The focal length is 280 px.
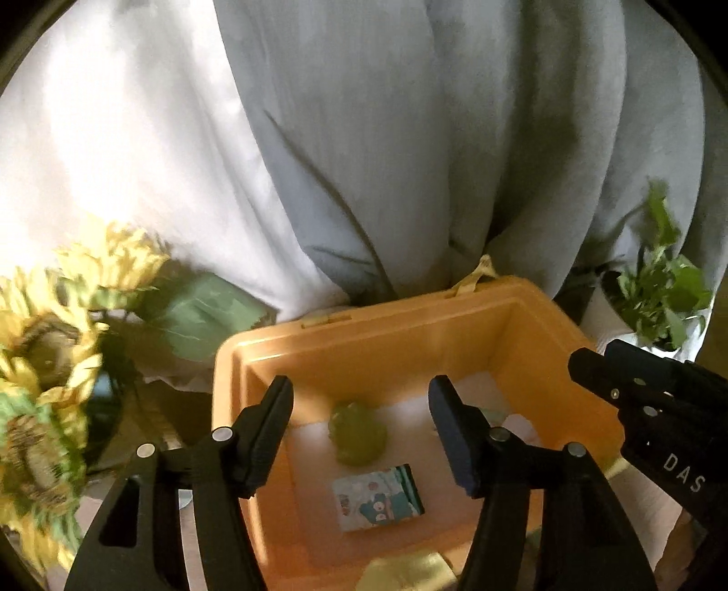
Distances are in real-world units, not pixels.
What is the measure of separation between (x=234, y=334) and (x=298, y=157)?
15.6 cm

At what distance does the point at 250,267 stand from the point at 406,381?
18.4 cm

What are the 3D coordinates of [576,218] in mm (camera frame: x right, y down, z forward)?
(198, -83, 190)

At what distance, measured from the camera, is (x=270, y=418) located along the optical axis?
0.087 metres

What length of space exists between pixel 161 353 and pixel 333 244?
197 millimetres

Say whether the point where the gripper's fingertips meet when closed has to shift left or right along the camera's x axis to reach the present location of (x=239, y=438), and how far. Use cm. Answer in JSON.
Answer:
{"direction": "left", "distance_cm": 3.7}

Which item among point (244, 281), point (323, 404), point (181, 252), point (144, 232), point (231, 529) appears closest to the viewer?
point (231, 529)

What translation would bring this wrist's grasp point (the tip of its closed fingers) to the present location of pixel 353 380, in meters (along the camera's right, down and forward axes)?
(-0.006, 0.029, 0.116)

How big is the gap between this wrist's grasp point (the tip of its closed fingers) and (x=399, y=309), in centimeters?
10.2

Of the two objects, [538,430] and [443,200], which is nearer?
[443,200]

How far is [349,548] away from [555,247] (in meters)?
0.339

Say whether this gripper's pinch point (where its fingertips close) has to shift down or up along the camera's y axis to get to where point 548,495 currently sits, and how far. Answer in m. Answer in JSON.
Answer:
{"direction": "down", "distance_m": 0.020}

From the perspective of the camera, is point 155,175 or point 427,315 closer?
point 155,175

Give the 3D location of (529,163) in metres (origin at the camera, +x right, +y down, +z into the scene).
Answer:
(0.154, -0.133, 0.195)

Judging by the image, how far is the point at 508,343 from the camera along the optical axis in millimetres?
272

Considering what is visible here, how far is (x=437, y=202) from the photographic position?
0.206 meters

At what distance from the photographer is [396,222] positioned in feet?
0.701

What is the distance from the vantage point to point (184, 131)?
134 millimetres

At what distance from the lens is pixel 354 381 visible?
0.813 feet

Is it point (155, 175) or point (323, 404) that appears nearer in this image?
point (155, 175)

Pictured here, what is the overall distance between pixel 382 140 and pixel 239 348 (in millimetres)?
177

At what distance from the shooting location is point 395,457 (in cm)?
24.8

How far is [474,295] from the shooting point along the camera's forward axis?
23.2 cm

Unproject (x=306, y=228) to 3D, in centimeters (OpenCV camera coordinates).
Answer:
(-5.5, -8.3, 27.8)

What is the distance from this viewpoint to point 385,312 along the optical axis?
0.220 meters

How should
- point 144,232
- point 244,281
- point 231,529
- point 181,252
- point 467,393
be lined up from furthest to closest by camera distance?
point 467,393 → point 244,281 → point 181,252 → point 144,232 → point 231,529

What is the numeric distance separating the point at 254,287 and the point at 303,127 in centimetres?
14.0
